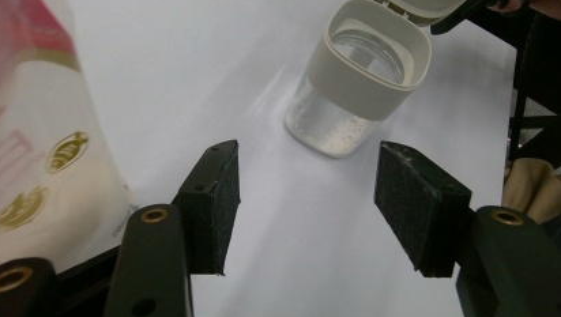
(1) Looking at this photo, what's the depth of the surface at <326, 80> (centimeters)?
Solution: approximately 19.8 cm
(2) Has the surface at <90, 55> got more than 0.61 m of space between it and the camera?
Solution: no
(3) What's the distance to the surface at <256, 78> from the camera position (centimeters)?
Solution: approximately 29.1 cm
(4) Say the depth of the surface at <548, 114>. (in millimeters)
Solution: approximately 1265 mm
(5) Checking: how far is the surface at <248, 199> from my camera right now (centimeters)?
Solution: approximately 23.5 cm
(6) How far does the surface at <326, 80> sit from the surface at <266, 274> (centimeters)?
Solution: approximately 14.3 cm
